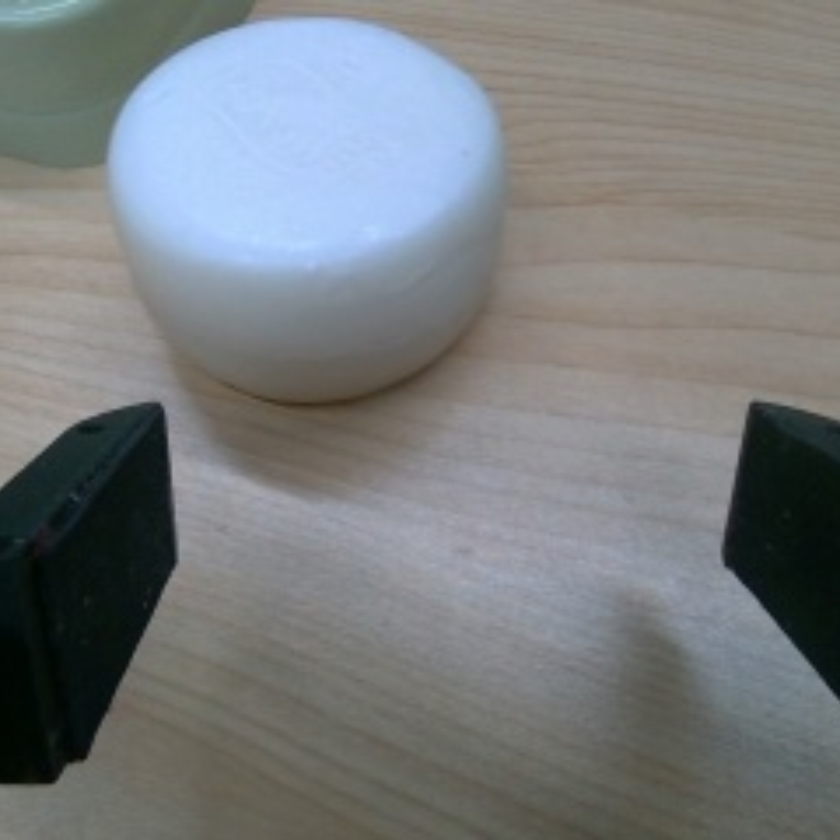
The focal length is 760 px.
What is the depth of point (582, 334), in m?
0.143
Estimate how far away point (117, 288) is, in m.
0.151
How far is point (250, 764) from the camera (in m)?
0.106
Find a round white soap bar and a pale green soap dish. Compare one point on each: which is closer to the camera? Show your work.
Round white soap bar: pixel (309, 183), depth ≈ 11.2 cm
Pale green soap dish: pixel (5, 78), depth ≈ 15.2 cm
Comparison: 11.2 < 15.2
Closer to the camera: round white soap bar
